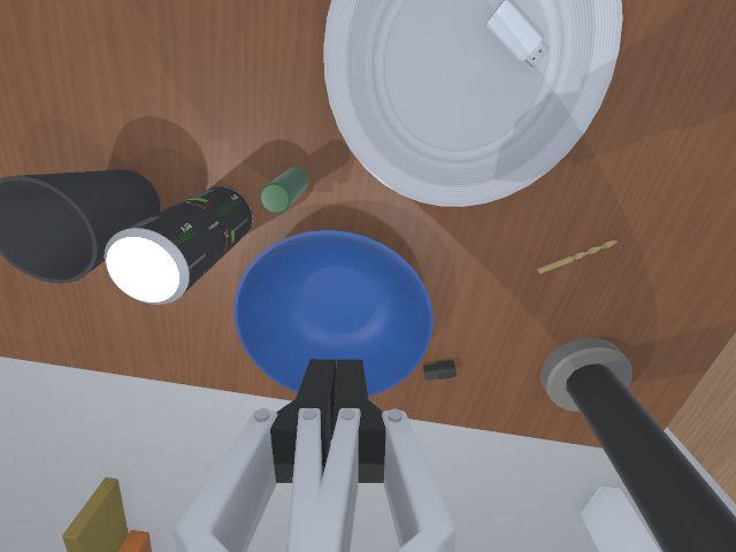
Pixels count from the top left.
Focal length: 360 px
(1) Is it the can seen at (177,245) or the cup seen at (55,227) that's farther from the camera?
Solution: cup
(2) Report the depth value at the plug seen at (439,370). (in centimeters) Just the number.
Solution: 39.8
(3) Report the depth value at the cylinder seen at (284,190). (in centimeters) Just the number.
Solution: 25.9
